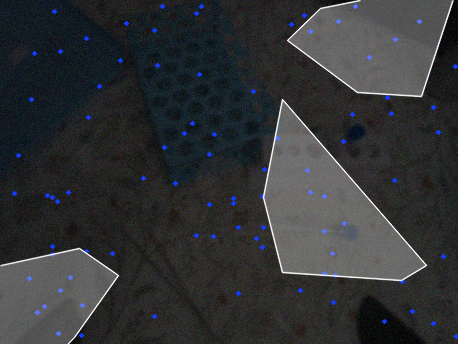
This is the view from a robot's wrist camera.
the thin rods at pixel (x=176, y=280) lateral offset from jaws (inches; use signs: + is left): 1.5
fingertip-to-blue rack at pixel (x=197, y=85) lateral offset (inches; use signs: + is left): 0.7
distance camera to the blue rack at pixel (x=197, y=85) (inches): 12.3
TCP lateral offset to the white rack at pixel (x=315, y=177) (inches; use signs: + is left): -4.4
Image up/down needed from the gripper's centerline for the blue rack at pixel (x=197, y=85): up
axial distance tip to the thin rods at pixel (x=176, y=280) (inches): 5.5
